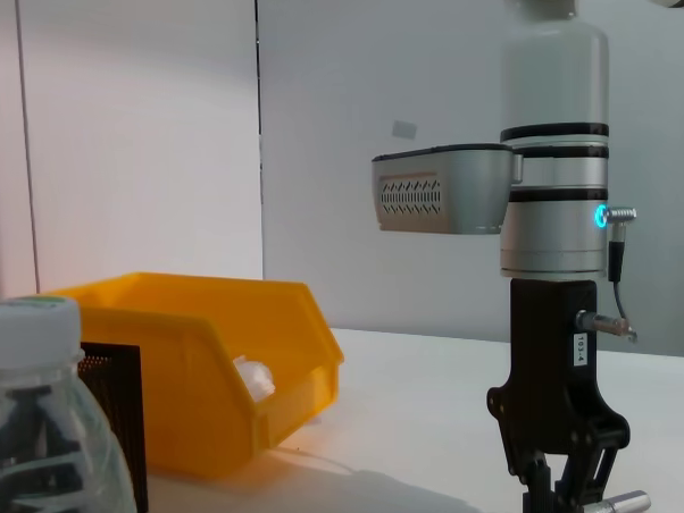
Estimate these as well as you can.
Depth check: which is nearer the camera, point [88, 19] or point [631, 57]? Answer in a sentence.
Point [88, 19] is closer to the camera.

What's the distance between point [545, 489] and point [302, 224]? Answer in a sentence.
That's roughly 22.7 in.

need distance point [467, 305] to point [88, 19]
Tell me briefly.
About 20.9 in, straight-line.

